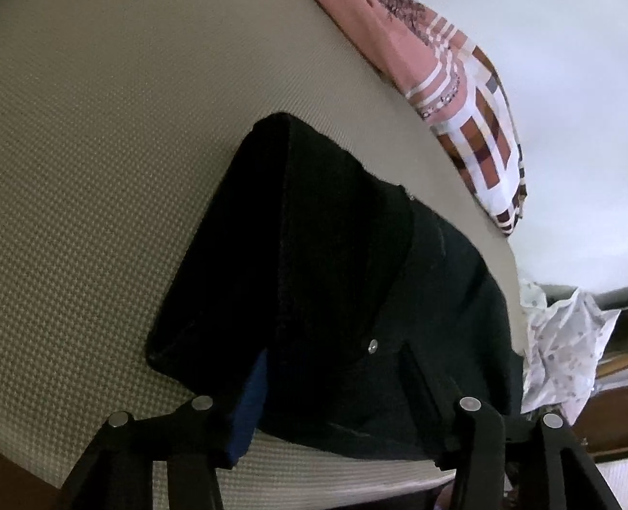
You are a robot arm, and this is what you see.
Compute the norm of the vector from point 315,64 to the beige textured mattress at 93,158. No need to be exact. -> distance from point 315,64 to the beige textured mattress at 93,158 is roughly 250 millimetres
How much distance lies between point 566,246 and the checked pillow at 478,134, point to point? No need to be exact. -> A string stretched from point 566,246 to the checked pillow at 478,134 would measure 797 millimetres.
farther from camera: the beige textured mattress at 93,158 or the checked pillow at 478,134? -> Of the beige textured mattress at 93,158 and the checked pillow at 478,134, the one with the larger depth is the checked pillow.
How far does the camera sit from point 315,64? No need to be exact. -> The photo places point 315,64 at a depth of 275 millimetres.
